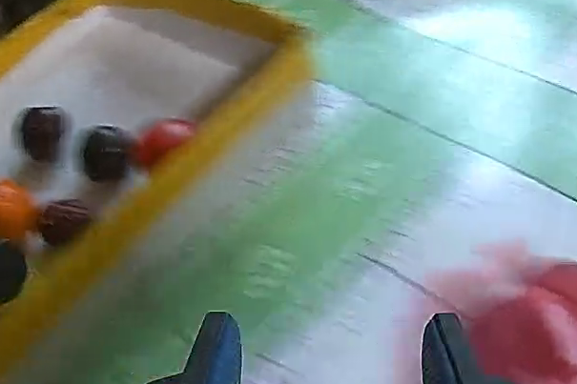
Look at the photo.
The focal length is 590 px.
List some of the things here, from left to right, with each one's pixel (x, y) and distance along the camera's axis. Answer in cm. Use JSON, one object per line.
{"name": "dark red fruit", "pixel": [41, 131], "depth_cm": 27.3}
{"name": "dark red fruit", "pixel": [59, 222], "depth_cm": 24.2}
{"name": "dark red fruit", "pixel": [107, 151], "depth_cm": 25.9}
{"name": "red tomato", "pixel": [165, 135], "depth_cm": 24.6}

